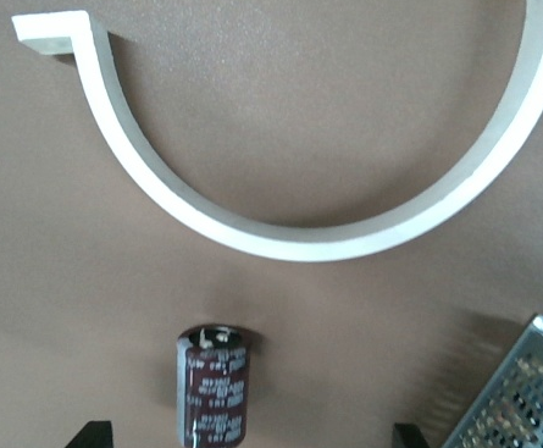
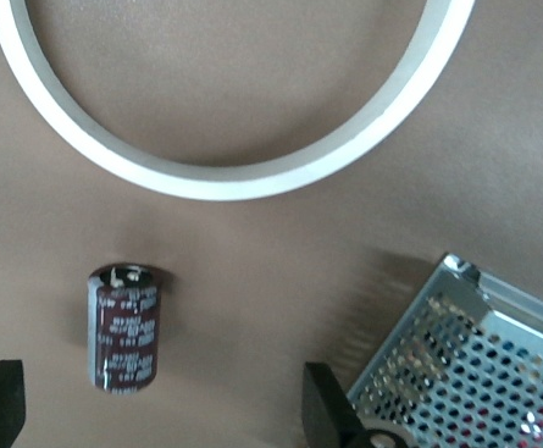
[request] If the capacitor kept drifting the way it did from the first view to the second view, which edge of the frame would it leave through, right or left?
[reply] left
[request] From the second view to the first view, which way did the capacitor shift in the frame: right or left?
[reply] right
